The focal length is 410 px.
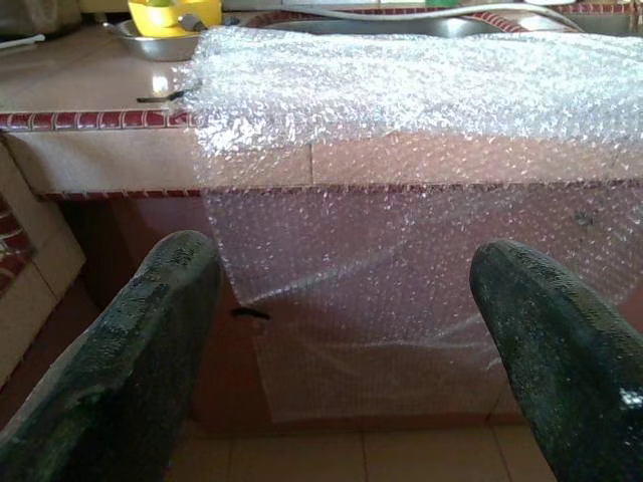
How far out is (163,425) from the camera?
68 mm

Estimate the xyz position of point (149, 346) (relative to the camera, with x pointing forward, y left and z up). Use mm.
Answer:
(62, 27, -17)

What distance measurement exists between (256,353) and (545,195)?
0.45 metres

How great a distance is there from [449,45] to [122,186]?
351mm

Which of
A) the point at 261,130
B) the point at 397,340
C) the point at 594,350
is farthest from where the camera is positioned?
the point at 397,340

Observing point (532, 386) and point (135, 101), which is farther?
point (135, 101)

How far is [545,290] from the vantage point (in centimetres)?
7.6

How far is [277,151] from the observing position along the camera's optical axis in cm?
34.9

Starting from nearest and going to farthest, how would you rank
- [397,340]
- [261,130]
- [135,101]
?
1. [261,130]
2. [135,101]
3. [397,340]

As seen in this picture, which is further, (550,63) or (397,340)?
(397,340)

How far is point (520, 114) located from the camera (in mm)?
335

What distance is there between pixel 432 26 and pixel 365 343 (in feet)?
1.91

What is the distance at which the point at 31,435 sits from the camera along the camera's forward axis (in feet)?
0.17

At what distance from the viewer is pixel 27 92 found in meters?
0.41

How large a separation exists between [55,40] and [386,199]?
0.55 m

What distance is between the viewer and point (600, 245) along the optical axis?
0.43m

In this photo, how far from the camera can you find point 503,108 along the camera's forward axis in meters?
0.34

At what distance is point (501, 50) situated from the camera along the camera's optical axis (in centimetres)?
38.4

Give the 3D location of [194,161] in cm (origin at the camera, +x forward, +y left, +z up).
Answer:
(36.7, 11.8, 7.1)

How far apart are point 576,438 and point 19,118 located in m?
0.45

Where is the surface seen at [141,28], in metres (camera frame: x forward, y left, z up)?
(0.480, 0.219, 0.253)

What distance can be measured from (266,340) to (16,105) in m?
0.41

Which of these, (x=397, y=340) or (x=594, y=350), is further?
(x=397, y=340)
